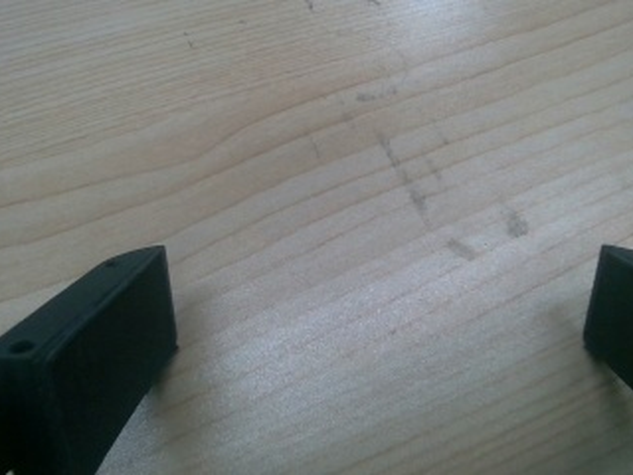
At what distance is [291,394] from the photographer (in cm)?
9.8

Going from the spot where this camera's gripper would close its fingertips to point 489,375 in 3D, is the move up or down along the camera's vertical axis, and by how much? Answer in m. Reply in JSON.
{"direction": "down", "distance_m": 0.024}

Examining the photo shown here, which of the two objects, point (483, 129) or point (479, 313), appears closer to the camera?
point (479, 313)

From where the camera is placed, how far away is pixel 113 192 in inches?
4.80

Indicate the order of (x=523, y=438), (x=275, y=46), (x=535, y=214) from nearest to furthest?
(x=523, y=438), (x=535, y=214), (x=275, y=46)

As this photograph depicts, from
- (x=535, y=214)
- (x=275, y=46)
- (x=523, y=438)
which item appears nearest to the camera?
(x=523, y=438)

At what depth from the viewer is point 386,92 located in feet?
0.435

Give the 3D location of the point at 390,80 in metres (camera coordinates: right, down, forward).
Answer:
(0.024, -0.050, 0.134)

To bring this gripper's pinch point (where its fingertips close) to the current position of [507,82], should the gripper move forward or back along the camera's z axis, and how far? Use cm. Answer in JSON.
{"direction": "forward", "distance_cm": 2.0}

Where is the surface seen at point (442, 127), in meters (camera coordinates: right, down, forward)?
(0.037, -0.033, 0.126)

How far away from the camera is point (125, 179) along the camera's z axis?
0.406ft

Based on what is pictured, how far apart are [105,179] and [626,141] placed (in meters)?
0.151

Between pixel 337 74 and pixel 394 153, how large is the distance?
3.4 centimetres

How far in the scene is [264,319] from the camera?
0.106 metres

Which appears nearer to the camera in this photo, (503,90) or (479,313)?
(479,313)

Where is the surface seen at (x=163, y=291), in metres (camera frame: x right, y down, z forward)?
(-0.030, 0.011, 0.084)

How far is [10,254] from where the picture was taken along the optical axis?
11.6 cm

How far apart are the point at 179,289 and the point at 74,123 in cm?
6.5

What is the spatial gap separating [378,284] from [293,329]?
24 mm

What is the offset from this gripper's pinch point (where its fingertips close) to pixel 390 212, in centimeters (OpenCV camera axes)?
(0.6, -1.4, 0.2)

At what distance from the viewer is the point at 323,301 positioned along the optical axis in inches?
4.20

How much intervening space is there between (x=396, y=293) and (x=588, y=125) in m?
0.080

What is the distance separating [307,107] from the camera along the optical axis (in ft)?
0.430

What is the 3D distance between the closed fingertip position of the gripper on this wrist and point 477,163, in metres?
0.043

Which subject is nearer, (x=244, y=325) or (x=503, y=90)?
(x=244, y=325)

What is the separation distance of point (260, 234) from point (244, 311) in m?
0.021

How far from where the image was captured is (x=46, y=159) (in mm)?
128
